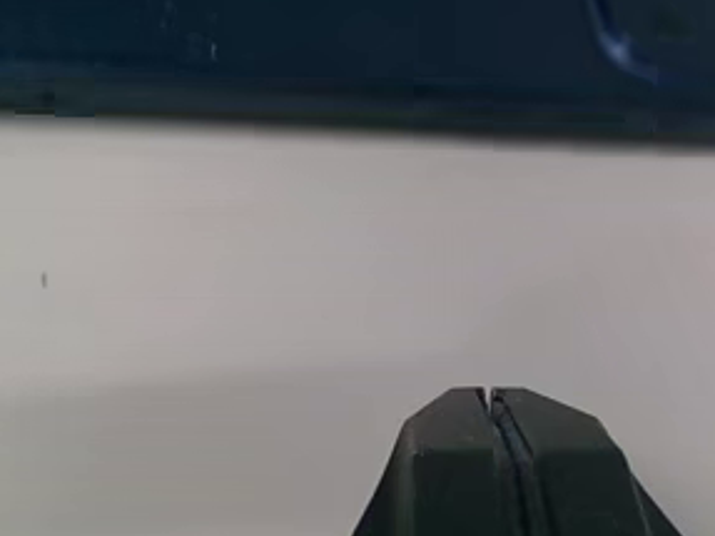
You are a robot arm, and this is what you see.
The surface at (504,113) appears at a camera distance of 15.7 cm.
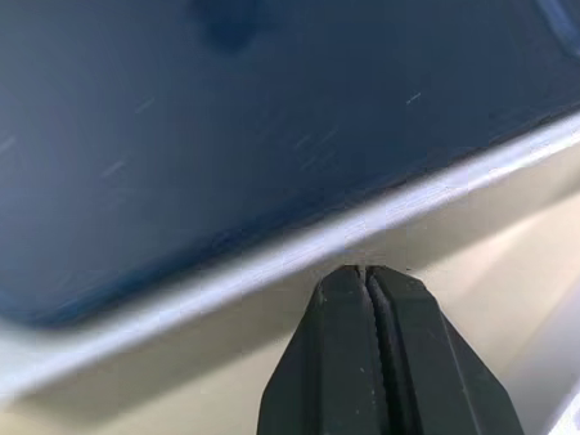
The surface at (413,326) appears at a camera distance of 6.9 cm.
